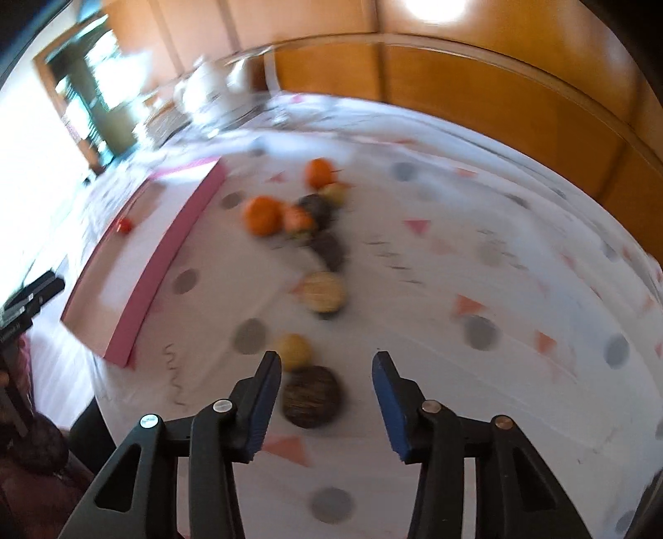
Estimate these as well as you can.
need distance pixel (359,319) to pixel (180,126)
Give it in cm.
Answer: 78cm
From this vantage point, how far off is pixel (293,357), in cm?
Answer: 17cm
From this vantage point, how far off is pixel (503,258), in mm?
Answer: 207mm
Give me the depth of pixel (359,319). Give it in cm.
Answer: 20cm
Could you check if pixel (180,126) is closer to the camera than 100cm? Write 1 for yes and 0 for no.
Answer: 1
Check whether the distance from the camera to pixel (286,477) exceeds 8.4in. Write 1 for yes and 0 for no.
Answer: 0
